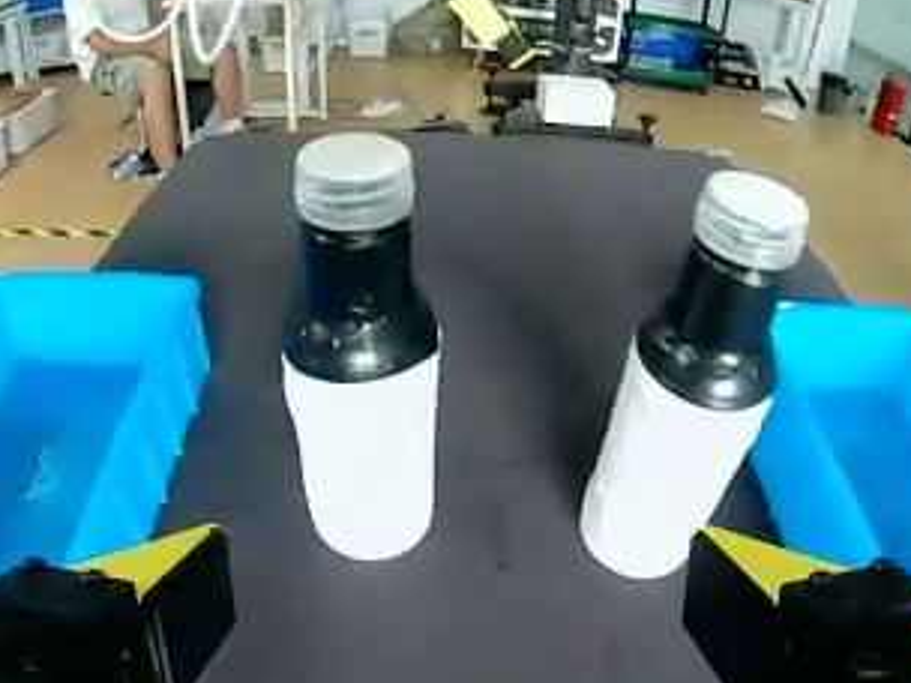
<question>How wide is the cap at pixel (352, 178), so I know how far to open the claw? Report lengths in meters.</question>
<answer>About 0.038 m.</answer>
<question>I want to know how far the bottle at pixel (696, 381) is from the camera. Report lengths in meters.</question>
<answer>The depth is 0.229 m.</answer>
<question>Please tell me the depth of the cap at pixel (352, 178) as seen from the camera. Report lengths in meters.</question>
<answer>Its depth is about 0.190 m.</answer>
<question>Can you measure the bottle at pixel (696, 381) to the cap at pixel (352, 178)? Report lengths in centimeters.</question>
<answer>approx 14.3 cm</answer>
